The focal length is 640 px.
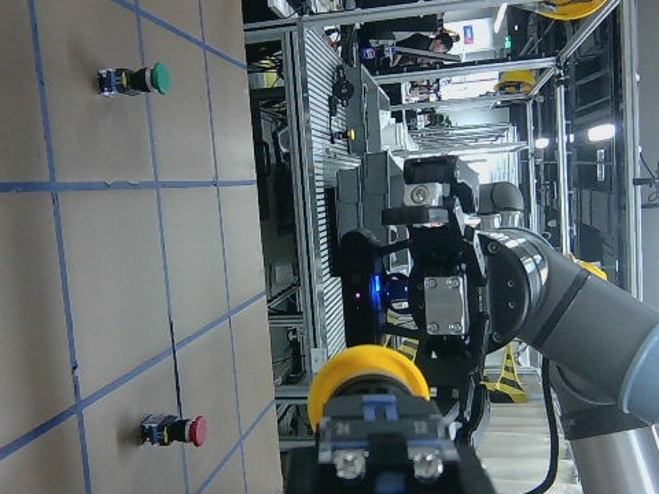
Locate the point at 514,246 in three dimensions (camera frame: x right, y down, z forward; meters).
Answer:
(0.107, 0.000, 0.368)

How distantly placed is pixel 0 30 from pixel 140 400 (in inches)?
18.32

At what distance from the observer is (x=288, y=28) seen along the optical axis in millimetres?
1937

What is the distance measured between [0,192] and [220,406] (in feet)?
2.00

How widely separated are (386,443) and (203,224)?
96.0cm

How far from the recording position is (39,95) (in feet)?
2.15

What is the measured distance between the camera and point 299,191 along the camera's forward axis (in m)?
1.95

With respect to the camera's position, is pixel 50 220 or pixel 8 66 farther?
pixel 50 220

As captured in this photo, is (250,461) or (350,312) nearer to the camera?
(350,312)

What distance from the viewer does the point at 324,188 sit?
6.879 ft

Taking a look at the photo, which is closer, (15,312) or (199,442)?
(15,312)

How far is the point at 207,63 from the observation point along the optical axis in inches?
44.11

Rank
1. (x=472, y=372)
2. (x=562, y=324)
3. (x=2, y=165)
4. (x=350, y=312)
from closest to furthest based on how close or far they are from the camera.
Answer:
1. (x=472, y=372)
2. (x=350, y=312)
3. (x=562, y=324)
4. (x=2, y=165)

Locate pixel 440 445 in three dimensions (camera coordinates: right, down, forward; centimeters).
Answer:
(2.4, 4.3, 13.7)

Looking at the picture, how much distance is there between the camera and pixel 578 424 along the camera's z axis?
53.4 centimetres

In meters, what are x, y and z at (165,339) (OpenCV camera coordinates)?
(-0.234, 0.132, 0.907)

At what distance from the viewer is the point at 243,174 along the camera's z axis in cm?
128.2

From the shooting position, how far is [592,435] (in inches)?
20.78

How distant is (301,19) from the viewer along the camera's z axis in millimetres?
1933

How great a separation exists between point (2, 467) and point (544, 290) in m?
0.49

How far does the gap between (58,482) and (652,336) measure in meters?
0.57

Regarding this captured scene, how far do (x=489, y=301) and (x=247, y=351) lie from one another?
3.075 ft

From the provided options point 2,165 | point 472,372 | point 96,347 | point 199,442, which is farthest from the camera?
point 199,442
